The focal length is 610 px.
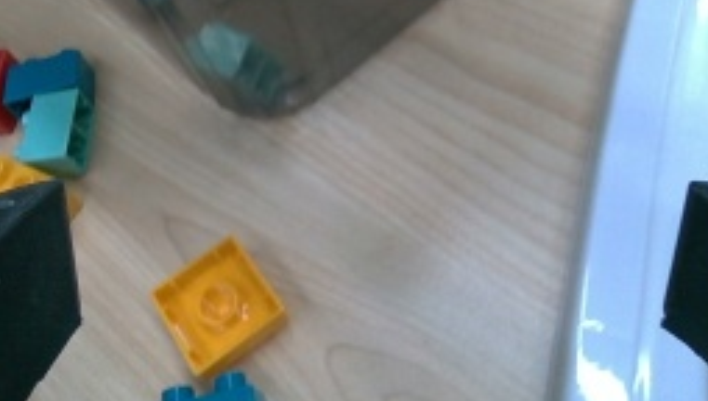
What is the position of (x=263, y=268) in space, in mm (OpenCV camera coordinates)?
(-30, 22, 200)

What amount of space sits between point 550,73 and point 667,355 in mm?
103

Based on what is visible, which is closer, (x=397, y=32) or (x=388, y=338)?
(x=388, y=338)

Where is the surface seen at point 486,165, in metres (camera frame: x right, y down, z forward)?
(0.045, -0.012, 0.208)

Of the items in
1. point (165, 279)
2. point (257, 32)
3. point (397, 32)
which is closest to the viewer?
point (257, 32)

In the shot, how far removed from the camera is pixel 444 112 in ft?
0.721

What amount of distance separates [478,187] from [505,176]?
1.0 centimetres

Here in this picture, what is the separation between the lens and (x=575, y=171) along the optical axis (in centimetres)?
20.3

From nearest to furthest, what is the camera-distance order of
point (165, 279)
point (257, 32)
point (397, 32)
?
point (257, 32), point (165, 279), point (397, 32)

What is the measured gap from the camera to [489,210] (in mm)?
200

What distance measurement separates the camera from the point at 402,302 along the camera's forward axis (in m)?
0.190

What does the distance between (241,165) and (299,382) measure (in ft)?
0.264

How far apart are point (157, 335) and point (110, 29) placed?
14.6cm

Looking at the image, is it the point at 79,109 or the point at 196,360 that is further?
the point at 79,109

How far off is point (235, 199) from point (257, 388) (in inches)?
2.69

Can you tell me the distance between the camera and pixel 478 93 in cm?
22.2

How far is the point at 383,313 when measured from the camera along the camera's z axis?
18.9cm

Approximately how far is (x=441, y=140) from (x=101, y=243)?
12.6 cm

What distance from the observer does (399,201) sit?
0.205m

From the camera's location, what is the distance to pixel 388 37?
22.9 centimetres

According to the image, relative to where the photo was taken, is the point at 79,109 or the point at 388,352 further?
the point at 79,109

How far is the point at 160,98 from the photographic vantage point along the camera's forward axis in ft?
0.785

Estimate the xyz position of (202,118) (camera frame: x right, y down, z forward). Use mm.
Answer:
(-59, -32, 232)
